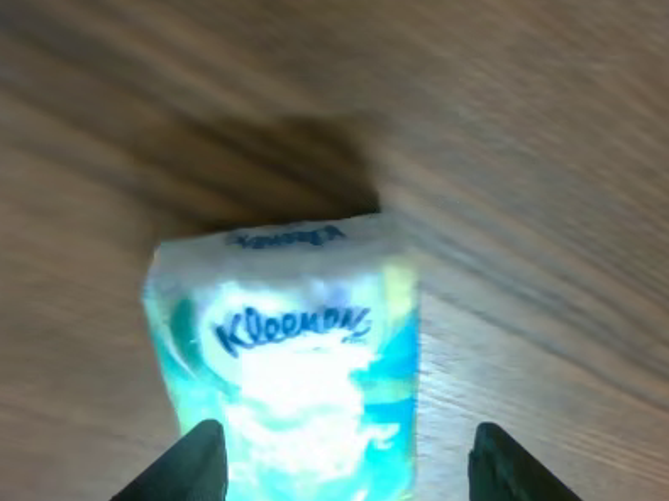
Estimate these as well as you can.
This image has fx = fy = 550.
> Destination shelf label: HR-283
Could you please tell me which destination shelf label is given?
HR-283
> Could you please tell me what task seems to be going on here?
The gripper seems to be lining up to pick up a small Kleenex pack.
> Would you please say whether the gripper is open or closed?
The gripper is open.
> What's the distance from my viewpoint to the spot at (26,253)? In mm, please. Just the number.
122
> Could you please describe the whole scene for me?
A small pack in white, blue and green, with Kleenex printed on it, lies on a brown wood-grain surface. Two dark gripper fingertips are visible at the bottom edge of the view. The picture is somewhat blurry, and the pack is brightly lit in the middle.
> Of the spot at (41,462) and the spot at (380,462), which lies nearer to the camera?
spot at (380,462)
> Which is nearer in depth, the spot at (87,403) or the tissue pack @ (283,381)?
tissue pack @ (283,381)
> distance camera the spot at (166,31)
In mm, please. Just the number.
106
